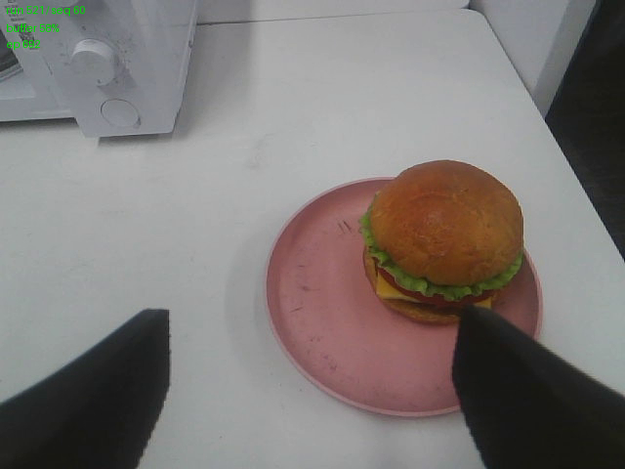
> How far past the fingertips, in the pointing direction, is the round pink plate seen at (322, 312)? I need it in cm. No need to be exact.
23
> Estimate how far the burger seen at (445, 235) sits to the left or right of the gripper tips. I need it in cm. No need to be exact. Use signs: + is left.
-9
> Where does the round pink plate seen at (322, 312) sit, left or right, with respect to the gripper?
right
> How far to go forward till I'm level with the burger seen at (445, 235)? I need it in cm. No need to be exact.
19
